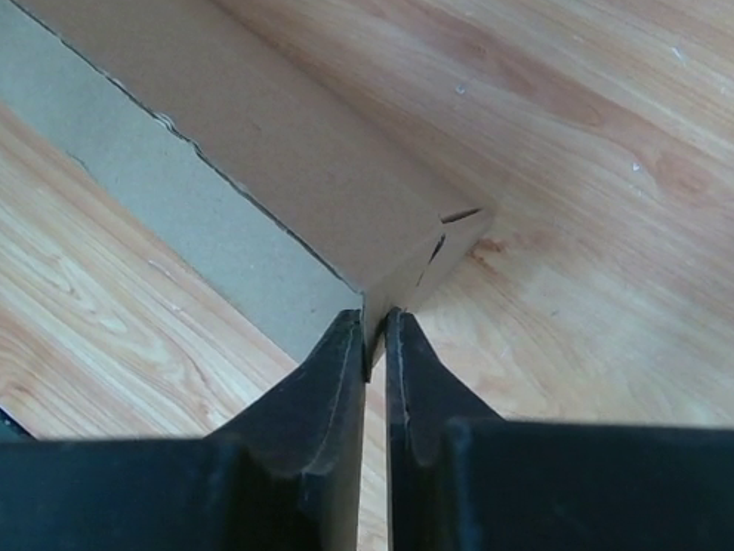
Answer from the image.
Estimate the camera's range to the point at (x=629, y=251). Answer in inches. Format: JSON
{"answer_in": 8.8}

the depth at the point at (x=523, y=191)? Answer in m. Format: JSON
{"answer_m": 0.232}

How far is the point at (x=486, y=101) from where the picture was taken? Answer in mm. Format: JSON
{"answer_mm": 232}

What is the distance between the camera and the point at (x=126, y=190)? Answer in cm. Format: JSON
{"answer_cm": 17.4}

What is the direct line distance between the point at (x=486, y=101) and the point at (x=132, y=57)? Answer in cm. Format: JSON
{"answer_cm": 12.5}

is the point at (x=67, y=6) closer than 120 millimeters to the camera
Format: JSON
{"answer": false}

